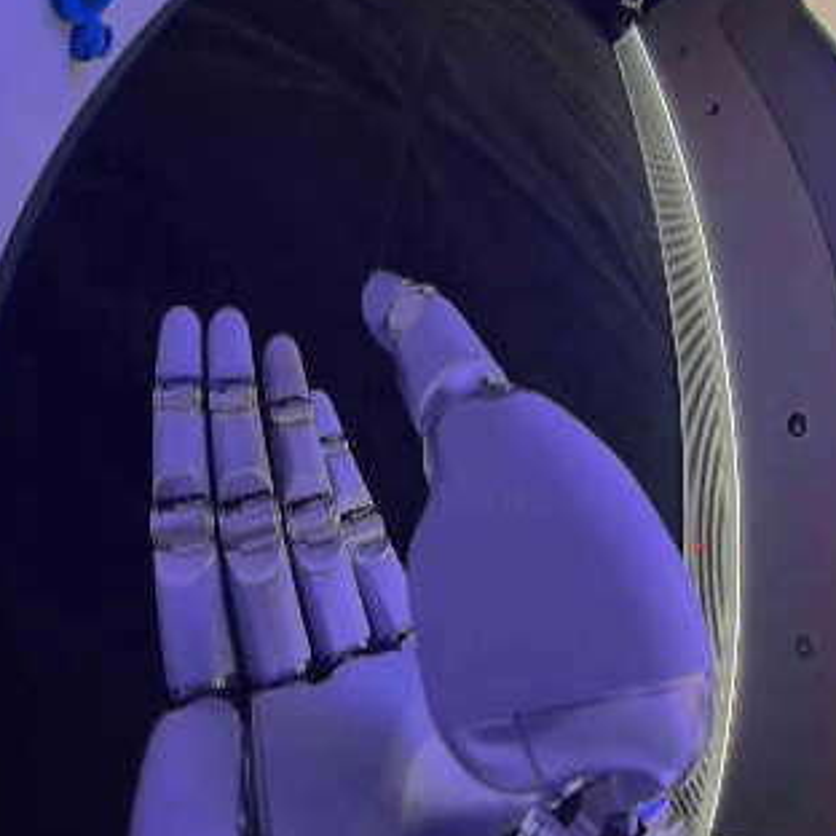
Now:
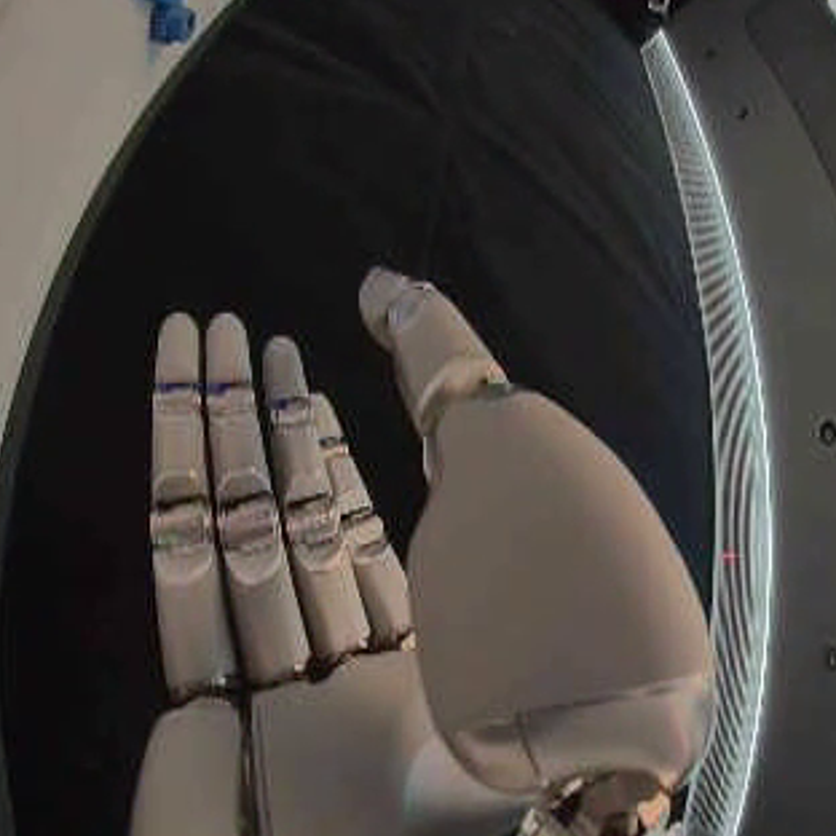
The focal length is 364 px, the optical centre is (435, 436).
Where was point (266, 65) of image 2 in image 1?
[228, 60]
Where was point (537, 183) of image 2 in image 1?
[502, 177]
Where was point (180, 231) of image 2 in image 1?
[138, 231]
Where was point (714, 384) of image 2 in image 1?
[681, 374]
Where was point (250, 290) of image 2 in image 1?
[206, 289]
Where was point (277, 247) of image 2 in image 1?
[234, 245]
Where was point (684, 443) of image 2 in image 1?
[652, 435]
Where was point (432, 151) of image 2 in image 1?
[394, 145]
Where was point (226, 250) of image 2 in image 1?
[183, 249]
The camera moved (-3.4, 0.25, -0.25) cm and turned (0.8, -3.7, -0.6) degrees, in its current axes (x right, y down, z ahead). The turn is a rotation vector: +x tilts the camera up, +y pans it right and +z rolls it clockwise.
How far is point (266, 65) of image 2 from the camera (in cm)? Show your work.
Match in image 1: (228, 60)
Lens distortion: too large to triangulate
Depth by eye: about 58.3 cm
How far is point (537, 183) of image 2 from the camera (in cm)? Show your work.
Match in image 1: (502, 177)
Lens distortion: too large to triangulate
Depth by eye: about 90.5 cm
